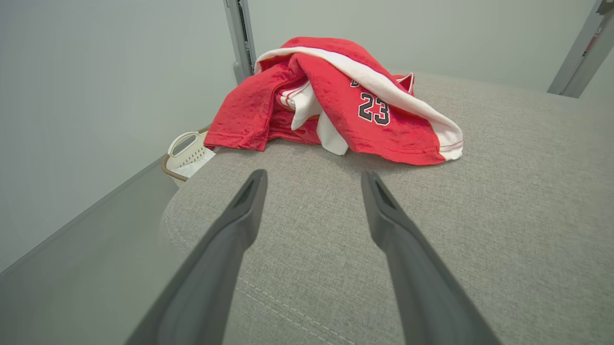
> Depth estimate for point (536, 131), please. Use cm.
26.9 centimeters
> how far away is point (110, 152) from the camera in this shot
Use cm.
59.0 centimeters
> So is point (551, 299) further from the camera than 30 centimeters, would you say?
no
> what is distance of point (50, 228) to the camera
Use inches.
20.2 inches
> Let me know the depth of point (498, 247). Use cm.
17.6 centimeters
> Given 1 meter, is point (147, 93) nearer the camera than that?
yes
